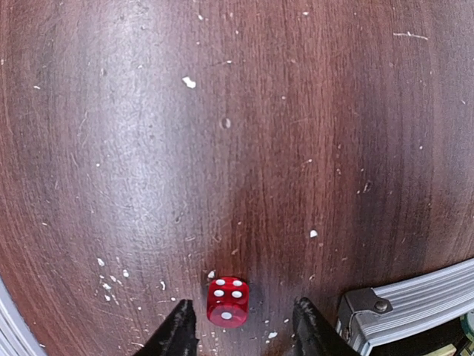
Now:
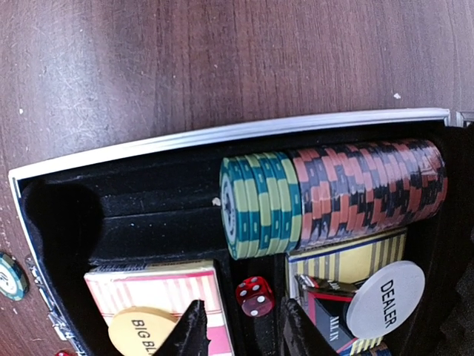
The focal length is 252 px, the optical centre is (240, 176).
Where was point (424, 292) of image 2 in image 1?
out of view
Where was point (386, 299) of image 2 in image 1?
out of view
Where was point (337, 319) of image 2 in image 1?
out of view
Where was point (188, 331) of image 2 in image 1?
on the gripper
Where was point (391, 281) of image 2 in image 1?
out of view
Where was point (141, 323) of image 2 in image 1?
out of view
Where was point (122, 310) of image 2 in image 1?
out of view
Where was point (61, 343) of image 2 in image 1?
out of view
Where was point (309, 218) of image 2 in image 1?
out of view
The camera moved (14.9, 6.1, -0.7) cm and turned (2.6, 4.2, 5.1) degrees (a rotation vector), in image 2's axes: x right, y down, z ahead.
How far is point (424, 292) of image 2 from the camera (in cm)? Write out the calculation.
Match in image 1: out of view, so can't triangulate
Depth by eye ≈ 10.1 cm
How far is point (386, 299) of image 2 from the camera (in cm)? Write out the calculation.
Match in image 1: out of view, so can't triangulate
Depth by eye ≈ 9.8 cm
